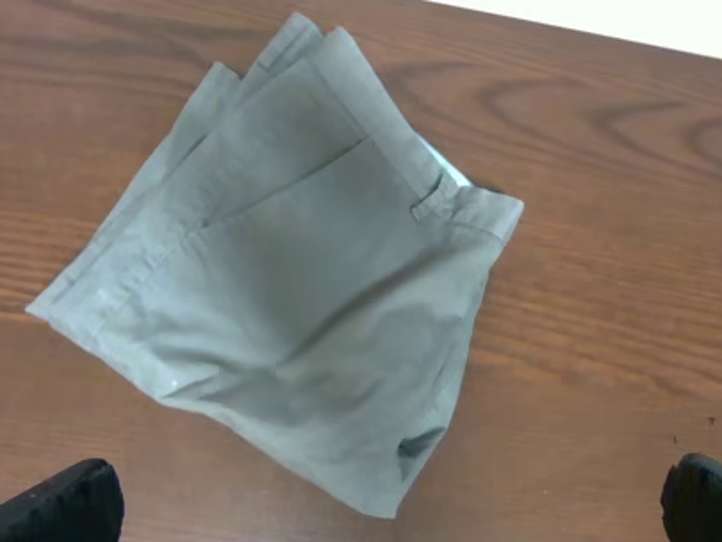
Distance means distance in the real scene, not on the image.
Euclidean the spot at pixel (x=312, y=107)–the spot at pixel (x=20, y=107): 23.8 cm
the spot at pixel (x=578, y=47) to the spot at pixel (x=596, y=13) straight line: 3.3 cm
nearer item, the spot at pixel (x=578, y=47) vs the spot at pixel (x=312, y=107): The spot at pixel (x=312, y=107)
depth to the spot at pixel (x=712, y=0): 51.0 cm
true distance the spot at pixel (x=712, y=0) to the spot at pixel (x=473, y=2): 21.7 cm
